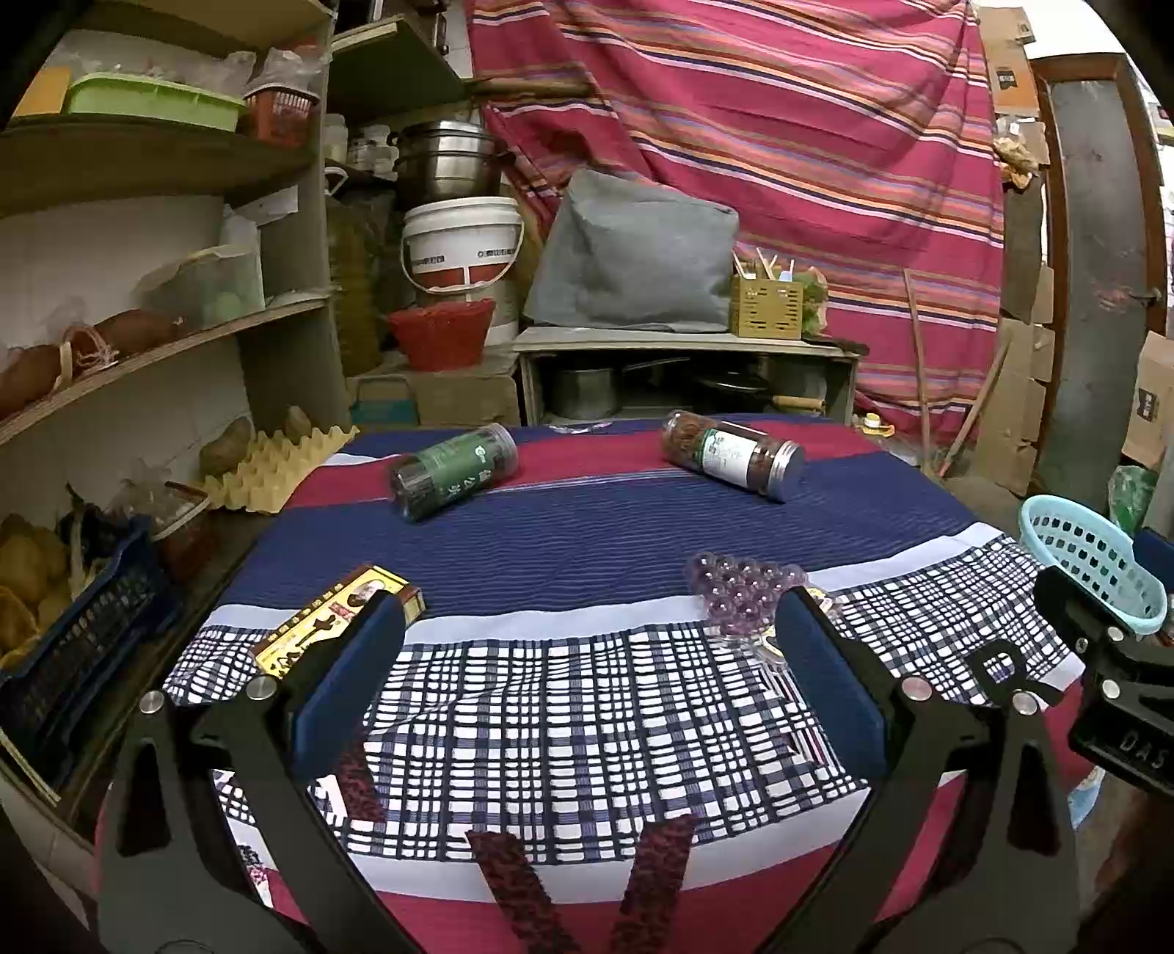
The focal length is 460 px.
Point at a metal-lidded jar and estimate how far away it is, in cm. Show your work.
Position in the image: (734, 455)
Edges: (720, 481), (741, 426)
Apparent size = √((741 - 720)² + (481 - 426)²) = 59 px
True size ≈ 5.7 cm
Distance = focal length · true size / apparent size = 460 · 5.7 / 59 = 44.4 cm
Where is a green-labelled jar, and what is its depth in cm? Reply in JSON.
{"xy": [452, 470], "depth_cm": 40.7}
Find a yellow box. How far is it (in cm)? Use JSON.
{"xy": [331, 616], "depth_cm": 25.1}
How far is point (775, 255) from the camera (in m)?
1.126
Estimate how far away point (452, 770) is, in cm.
18.0
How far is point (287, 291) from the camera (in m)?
0.677
